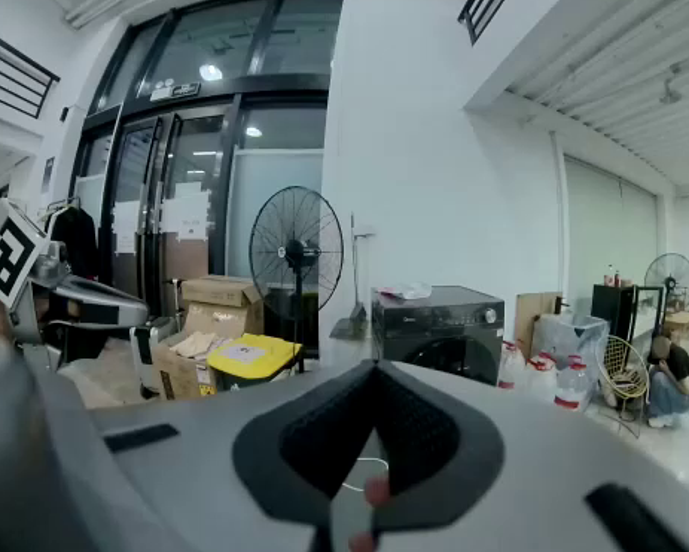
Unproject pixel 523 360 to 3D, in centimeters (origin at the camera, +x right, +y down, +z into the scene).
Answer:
(130.3, 68.0, 133.9)

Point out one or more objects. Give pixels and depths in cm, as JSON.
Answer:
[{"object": "door", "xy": [435, 348], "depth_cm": 92.8}]

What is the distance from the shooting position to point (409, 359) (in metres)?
0.942

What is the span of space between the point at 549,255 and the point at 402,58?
2.398 meters

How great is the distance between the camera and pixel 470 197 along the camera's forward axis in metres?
1.614

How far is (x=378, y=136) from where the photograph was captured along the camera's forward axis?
1559 mm

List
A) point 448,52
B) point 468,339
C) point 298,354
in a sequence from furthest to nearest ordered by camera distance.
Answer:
point 448,52, point 298,354, point 468,339

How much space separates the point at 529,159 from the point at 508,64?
3.396 feet

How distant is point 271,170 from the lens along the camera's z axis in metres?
1.937

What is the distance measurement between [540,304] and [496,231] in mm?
902

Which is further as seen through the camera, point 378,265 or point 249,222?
point 249,222

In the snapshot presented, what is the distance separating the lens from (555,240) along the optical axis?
1660 mm

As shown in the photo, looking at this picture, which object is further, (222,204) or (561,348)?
(222,204)

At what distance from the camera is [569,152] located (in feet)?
5.354

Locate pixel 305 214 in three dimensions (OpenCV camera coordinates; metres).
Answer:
(-0.296, -0.450, 1.643)

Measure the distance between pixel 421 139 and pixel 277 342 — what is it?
1.825 m

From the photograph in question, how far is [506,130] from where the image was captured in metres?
1.531

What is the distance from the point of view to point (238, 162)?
1935 mm
